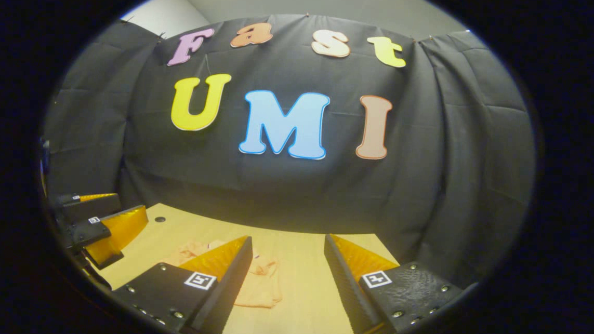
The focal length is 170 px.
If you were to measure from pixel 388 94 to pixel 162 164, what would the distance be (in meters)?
1.138

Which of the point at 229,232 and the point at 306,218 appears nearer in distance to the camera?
the point at 229,232

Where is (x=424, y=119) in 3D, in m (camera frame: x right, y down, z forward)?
(0.618, -0.258, 0.591)

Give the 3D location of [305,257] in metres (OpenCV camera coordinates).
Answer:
(0.034, 0.350, 0.490)

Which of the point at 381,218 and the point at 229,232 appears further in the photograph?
the point at 381,218

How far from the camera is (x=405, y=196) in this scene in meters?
0.618

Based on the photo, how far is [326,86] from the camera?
1.969 feet

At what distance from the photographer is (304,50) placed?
574mm

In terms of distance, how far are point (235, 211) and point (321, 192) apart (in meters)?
0.381

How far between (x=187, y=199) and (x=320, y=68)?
91.0 cm

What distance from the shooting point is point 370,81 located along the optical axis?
58.8 cm

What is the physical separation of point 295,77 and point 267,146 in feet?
1.141

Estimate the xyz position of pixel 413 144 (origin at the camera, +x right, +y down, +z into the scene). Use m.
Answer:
(0.523, -0.111, 0.600)

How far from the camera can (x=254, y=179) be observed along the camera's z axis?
0.647 meters

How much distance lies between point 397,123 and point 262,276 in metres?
0.819

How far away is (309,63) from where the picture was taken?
1.918 ft

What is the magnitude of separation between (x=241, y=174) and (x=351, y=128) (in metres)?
0.491

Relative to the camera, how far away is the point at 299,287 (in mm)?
340

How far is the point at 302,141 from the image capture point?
0.631 meters

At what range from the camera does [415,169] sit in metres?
0.603
